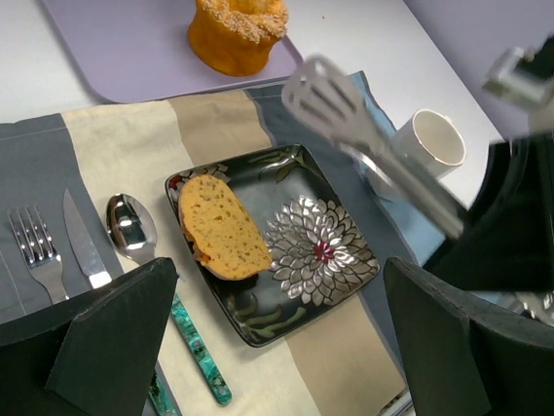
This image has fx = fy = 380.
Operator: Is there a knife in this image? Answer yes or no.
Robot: Yes
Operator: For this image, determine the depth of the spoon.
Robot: 35.1cm
